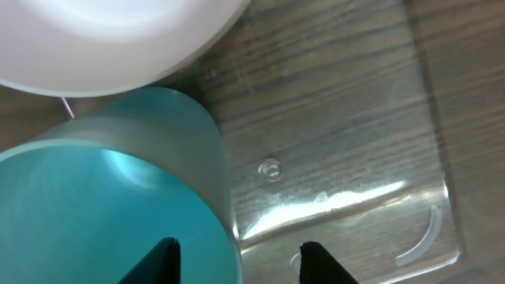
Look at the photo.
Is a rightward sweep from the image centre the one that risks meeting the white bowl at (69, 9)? no
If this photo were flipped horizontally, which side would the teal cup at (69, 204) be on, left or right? right
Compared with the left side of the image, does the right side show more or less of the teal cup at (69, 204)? less
